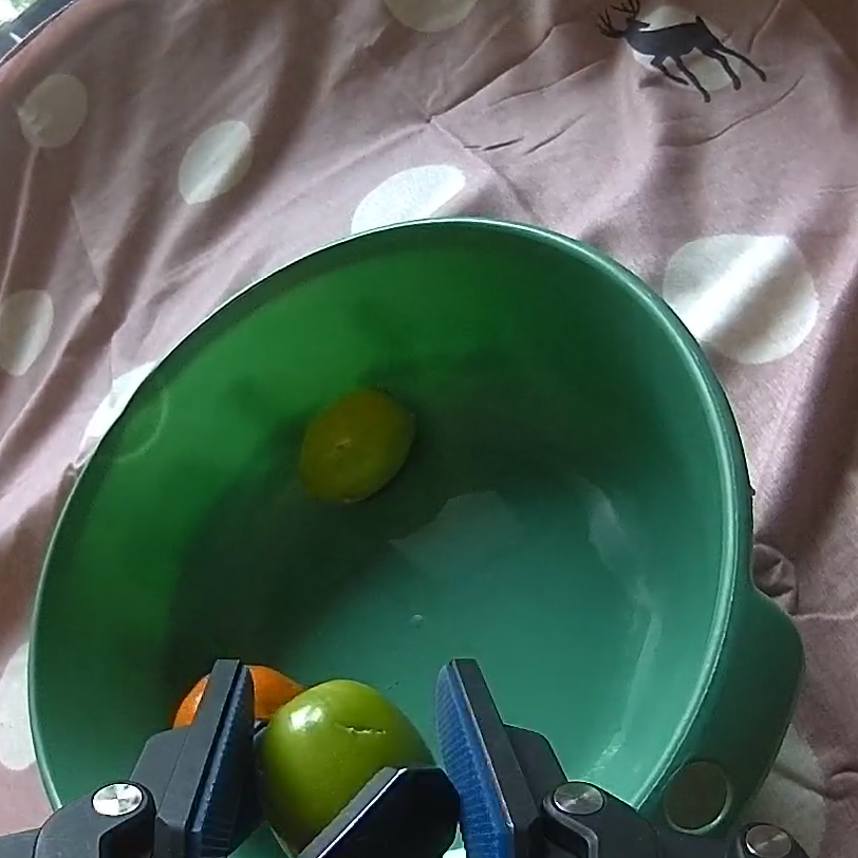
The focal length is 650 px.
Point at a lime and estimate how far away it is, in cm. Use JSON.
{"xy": [356, 441], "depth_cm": 22.3}
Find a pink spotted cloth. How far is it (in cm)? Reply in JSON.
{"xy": [409, 45], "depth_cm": 34.3}
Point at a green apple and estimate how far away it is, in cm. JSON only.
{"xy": [338, 732], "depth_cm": 10.7}
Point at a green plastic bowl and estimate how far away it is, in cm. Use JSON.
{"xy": [561, 532], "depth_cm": 19.2}
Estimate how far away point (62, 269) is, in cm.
44.1
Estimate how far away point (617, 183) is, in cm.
25.1
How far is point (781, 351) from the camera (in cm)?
18.3
